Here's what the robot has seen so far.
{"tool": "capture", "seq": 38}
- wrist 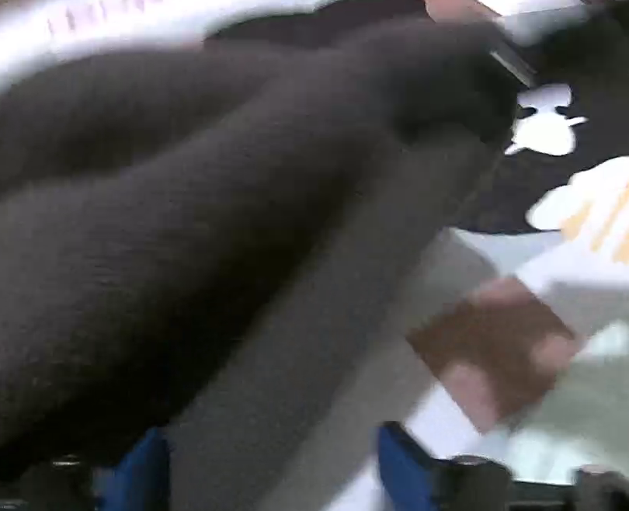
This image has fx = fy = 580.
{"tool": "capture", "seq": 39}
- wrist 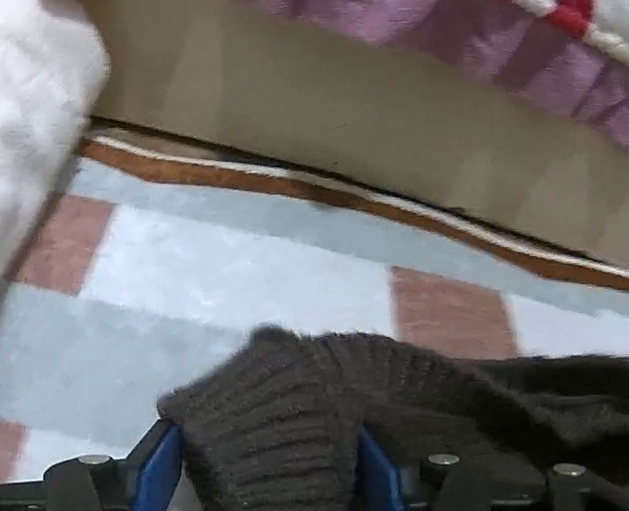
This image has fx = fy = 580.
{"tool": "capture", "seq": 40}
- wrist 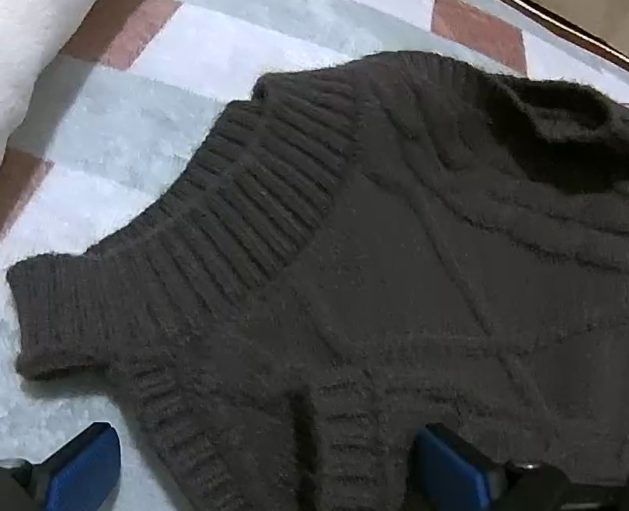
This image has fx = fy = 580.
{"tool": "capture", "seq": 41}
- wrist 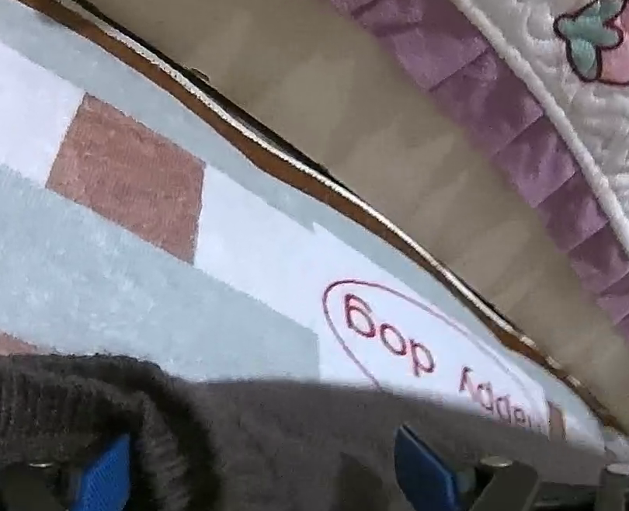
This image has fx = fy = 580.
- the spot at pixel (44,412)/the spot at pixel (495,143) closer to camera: spot at pixel (44,412)
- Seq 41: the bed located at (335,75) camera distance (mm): 320
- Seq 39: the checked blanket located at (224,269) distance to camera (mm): 257
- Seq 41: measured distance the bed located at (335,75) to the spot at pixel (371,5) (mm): 50
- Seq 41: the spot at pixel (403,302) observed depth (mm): 359
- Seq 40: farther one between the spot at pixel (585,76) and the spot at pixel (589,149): spot at pixel (585,76)
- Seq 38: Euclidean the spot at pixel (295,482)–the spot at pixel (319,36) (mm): 300
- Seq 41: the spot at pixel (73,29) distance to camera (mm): 256
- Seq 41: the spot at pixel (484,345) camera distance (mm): 426
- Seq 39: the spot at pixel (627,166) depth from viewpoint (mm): 328
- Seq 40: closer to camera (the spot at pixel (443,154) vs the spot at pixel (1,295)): spot at pixel (1,295)
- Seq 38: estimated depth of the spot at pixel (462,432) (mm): 221
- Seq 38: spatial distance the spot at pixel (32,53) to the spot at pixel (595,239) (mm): 416
